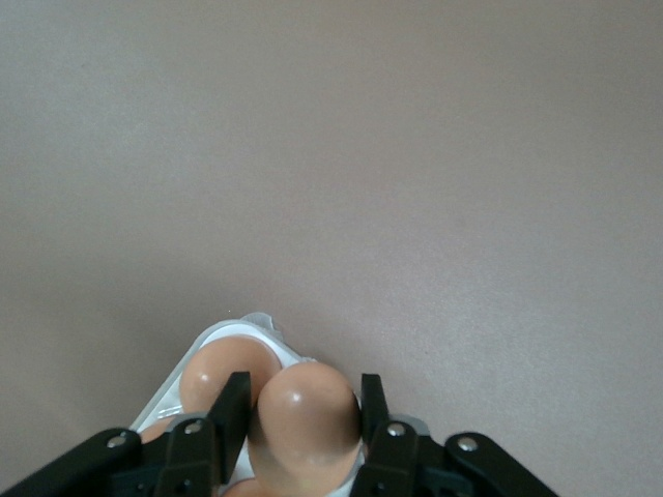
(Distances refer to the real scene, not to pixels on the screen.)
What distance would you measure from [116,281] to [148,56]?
0.158 metres

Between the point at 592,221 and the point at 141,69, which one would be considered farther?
the point at 141,69

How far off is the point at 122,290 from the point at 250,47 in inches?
7.13

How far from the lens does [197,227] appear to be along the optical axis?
24.6cm

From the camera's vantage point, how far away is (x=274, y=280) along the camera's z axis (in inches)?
9.27

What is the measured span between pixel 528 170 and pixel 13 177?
1.082ft

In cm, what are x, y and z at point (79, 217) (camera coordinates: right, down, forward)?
(-16.2, -2.0, 25.3)

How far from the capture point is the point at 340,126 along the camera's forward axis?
10.03 inches

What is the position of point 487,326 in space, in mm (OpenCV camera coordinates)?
(85, 42, 221)

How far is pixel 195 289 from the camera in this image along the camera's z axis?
0.237 metres

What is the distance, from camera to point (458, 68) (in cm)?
25.9

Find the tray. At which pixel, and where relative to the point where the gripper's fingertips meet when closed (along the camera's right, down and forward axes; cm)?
(248, 325), offset (-3.3, -2.1, 4.1)

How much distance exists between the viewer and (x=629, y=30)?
10.13 inches

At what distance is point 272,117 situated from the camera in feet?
0.852

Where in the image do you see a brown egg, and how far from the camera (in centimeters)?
(308, 420), 13.8 centimeters

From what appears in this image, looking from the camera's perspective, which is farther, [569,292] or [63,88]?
[63,88]

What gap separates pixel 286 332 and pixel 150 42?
22.5 cm

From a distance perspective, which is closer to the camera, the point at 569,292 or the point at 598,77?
the point at 569,292

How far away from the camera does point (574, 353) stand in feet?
0.705
